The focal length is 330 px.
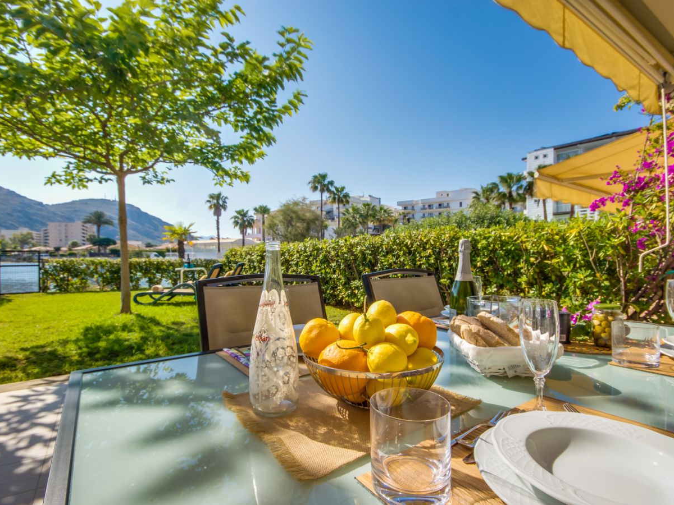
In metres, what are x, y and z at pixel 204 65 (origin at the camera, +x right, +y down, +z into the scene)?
(-1.58, -2.21, 3.88)

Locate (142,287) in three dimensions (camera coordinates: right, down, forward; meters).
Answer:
(-6.92, 1.26, 11.64)

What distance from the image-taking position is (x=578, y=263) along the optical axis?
9.82ft

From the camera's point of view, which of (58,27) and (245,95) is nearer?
(58,27)

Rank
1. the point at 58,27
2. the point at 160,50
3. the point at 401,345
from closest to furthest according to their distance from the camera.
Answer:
1. the point at 401,345
2. the point at 58,27
3. the point at 160,50

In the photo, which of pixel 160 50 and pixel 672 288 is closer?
pixel 672 288

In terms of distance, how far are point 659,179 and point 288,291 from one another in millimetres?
3055

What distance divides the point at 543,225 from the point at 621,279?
0.89 metres

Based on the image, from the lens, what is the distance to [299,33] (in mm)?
3808

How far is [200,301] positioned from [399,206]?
221 feet

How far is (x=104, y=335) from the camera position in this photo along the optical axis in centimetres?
456

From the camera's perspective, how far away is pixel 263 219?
4203 centimetres

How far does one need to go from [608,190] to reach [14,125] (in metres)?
7.55

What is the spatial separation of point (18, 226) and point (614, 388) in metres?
104

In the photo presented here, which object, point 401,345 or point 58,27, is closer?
point 401,345

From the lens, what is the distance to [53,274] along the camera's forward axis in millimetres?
10156

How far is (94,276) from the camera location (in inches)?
427

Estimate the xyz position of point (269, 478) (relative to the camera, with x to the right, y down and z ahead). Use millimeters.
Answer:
(-103, 349, 505)

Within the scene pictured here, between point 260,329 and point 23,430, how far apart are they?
2.77 meters

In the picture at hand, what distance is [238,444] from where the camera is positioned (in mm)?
609

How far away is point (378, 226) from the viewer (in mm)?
37854

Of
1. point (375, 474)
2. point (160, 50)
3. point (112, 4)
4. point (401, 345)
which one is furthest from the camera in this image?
point (160, 50)

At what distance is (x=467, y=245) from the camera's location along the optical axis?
1.47 metres
